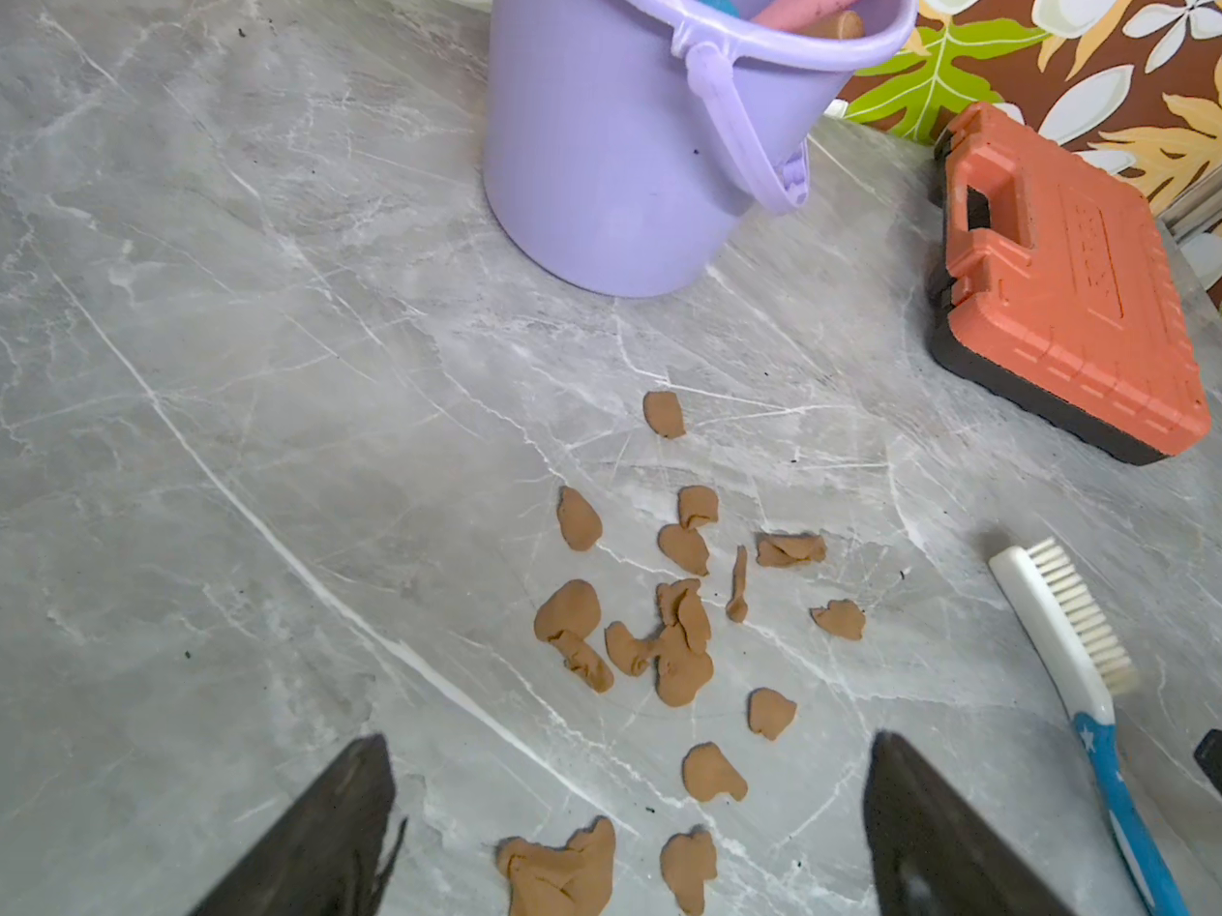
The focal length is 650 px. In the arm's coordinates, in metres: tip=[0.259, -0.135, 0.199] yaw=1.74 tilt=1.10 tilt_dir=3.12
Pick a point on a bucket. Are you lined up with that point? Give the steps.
Bucket: pixel (639, 135)
Spot straight below the gripper: (452, 840)
Offset right in the picture ~ 0.029 m
Offset up in the picture ~ 0.239 m
Picture right, in the arm's axes = (cos(yaw), sin(yaw)) = (cos(1.74), sin(1.74)) = (-0.168, 0.986)
Picture up, in the arm's axes = (-sin(yaw), cos(yaw)) = (-0.986, -0.168)
Move = offset right * picture right + offset up * picture up = 0.029 * (-0.168, 0.986) + 0.239 * (-0.986, -0.168) = (-0.241, -0.012) m
New position = tip + move = (0.259, -0.135) + (-0.241, -0.012) = (0.018, -0.147) m
Length of the move = sqrt((-0.241)**2 + (-0.012)**2) = 0.241 m
Lined up (within 0.02 m)? 0.241 >= 0.02, so no
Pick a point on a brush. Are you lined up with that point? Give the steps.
Brush: pixel (1077, 643)
Spot straight below the gripper: (452, 840)
Offset right in the picture ~ 0.319 m
Offset up in the picture ~ 0.087 m
Picture right, in the arm's axes = (cos(yaw), sin(yaw)) = (cos(1.74), sin(1.74)) = (-0.168, 0.986)
Picture up, in the arm's axes = (-sin(yaw), cos(yaw)) = (-0.986, -0.168)
Move = offset right * picture right + offset up * picture up = 0.319 * (-0.168, 0.986) + 0.087 * (-0.986, -0.168) = (-0.139, 0.300) m
New position = tip + move = (0.259, -0.135) + (-0.139, 0.300) = (0.120, 0.165) m
Length of the move = sqrt((-0.139)**2 + 0.300**2) = 0.331 m
Lined up (within 0.02 m)? 0.331 >= 0.02, so no
